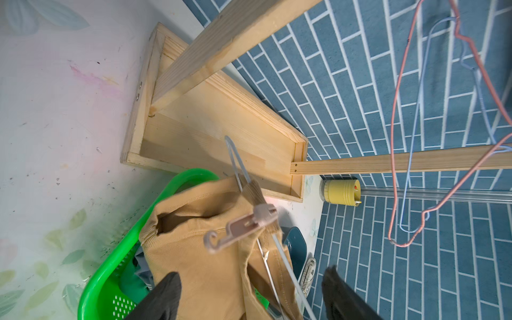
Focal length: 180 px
Robot self-check: advance 50 millimetres in gripper direction; still short of the green basket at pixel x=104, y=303?
Answer: yes
Which way to the green basket from the tool tip, left or right?
Answer: left
